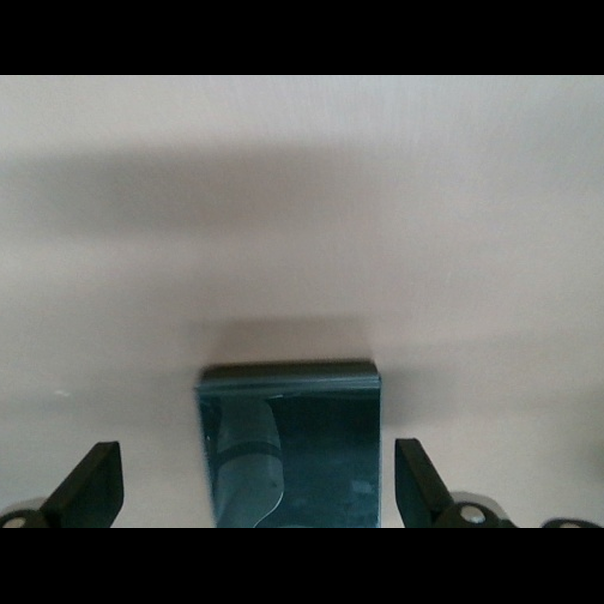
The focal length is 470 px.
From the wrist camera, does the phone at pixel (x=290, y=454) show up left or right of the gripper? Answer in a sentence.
Horizontally, the phone at pixel (x=290, y=454) is offset from the gripper to the right.

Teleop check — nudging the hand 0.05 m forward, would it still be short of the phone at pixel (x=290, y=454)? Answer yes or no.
No

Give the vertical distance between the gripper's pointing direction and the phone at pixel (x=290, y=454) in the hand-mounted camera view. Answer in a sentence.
In the wrist camera image, the vertical offset of the phone at pixel (x=290, y=454) from the gripper's pointing line is 0.014 m down.

